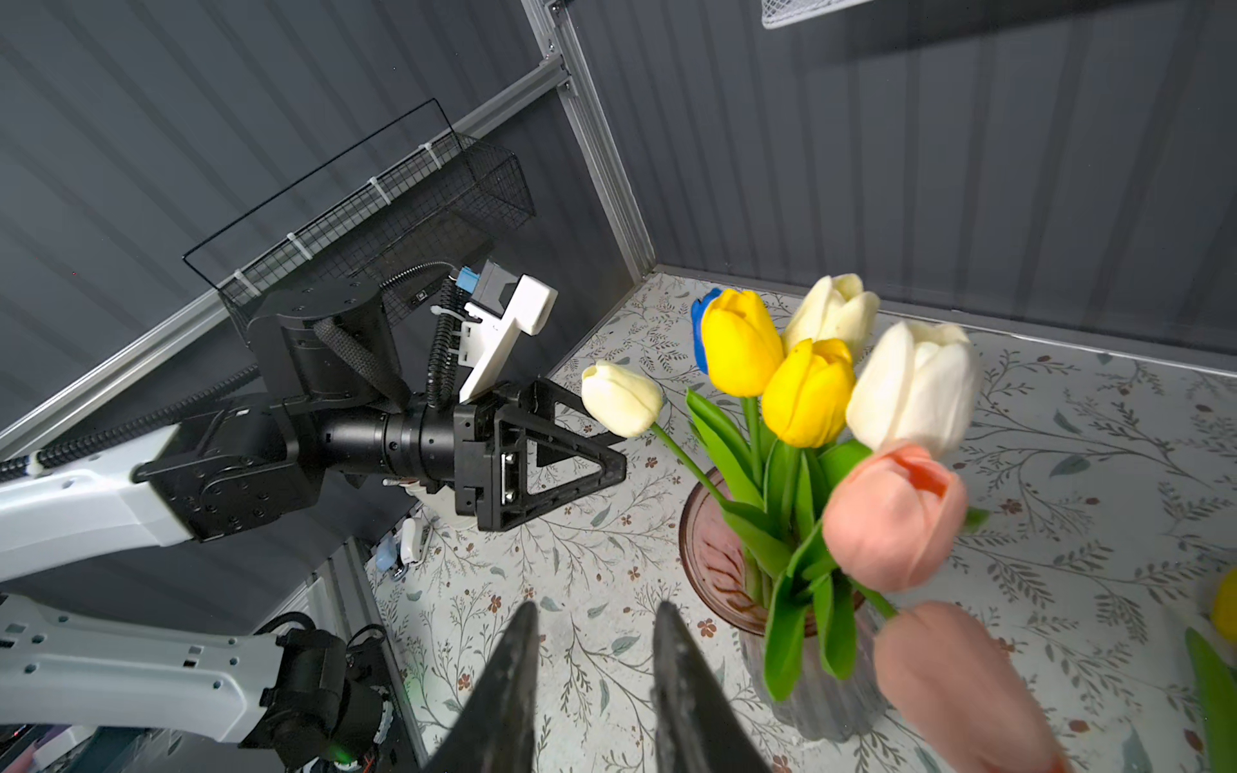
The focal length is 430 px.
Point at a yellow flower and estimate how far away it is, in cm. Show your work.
Location: (809, 388)
Edge pixels: (795, 446), (820, 341)
Size in pixels = sqrt((820 - 795)**2 + (446 - 341)**2) = 108 px
True size ~ 4.1 cm
Distance from the camera = focal length * true size / size in pixels = 430 * 4.1 / 108 = 16.3 cm
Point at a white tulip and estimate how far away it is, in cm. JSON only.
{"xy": [917, 388], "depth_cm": 13.6}
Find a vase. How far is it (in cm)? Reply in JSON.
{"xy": [831, 710], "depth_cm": 28.2}
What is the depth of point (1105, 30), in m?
0.322
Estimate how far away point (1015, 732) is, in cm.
10.9
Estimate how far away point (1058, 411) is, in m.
0.397
